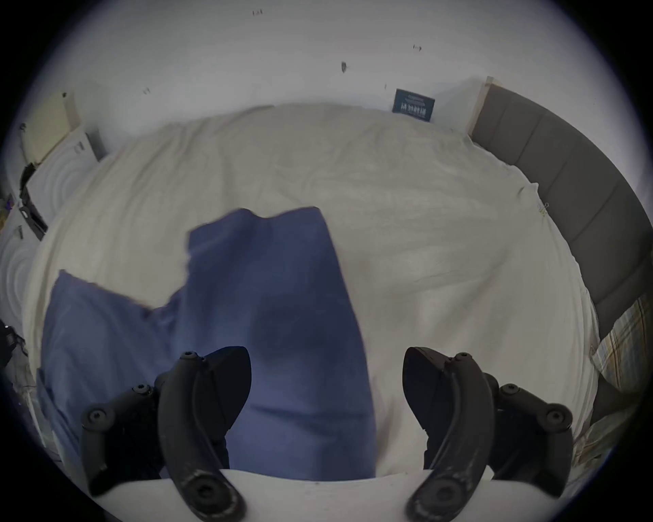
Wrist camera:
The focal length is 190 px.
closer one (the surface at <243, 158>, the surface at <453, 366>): The surface at <453, 366>.
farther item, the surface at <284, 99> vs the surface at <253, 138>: The surface at <284, 99>.
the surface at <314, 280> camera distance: 172 millimeters.
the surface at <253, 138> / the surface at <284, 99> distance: 460 millimeters.
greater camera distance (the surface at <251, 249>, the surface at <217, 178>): The surface at <217, 178>.
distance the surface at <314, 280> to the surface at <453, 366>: 129 millimeters.
